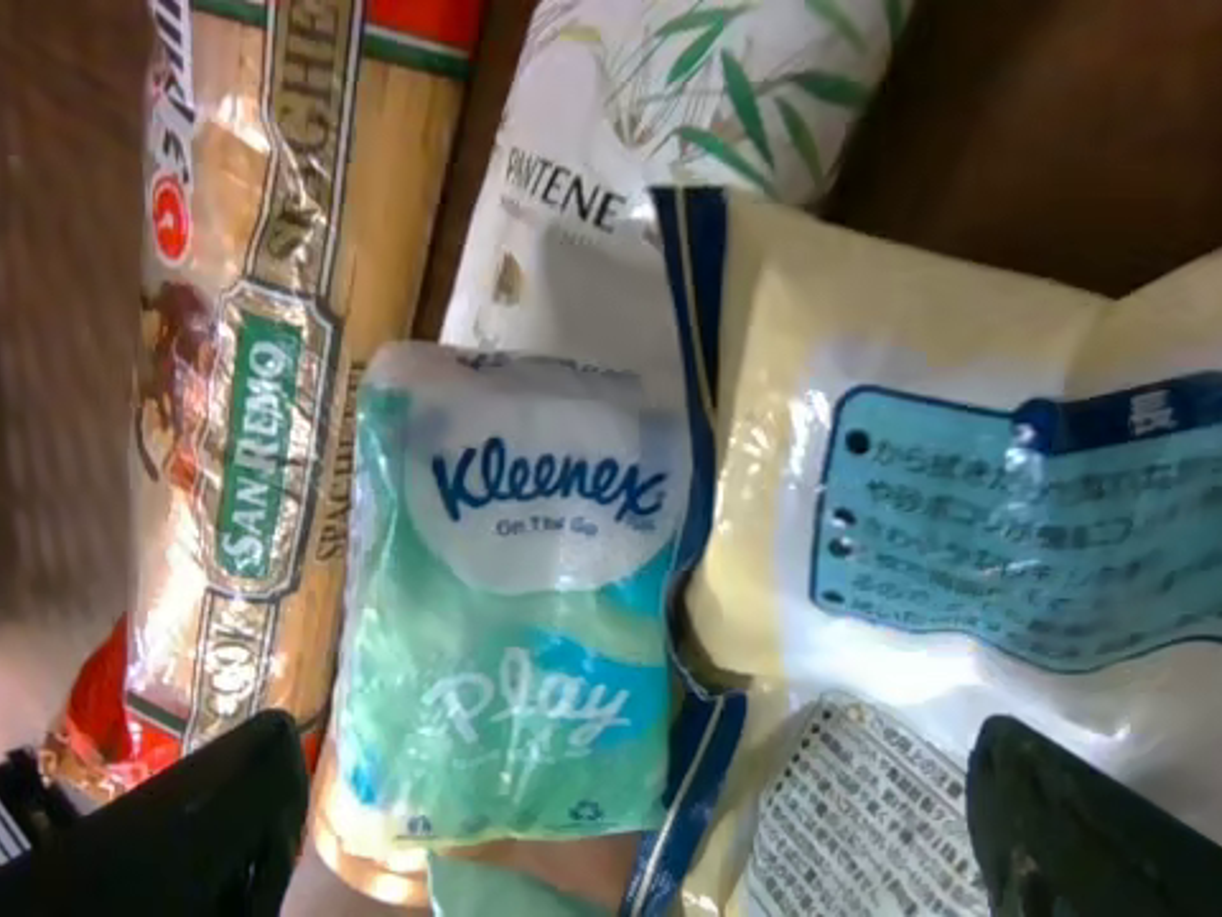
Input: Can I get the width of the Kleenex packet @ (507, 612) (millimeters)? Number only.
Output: 44
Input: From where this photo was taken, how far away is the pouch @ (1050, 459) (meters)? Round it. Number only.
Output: 0.08
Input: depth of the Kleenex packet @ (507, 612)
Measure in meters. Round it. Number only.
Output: 0.11
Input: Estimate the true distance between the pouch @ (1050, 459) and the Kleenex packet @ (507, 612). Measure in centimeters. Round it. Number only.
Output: 7
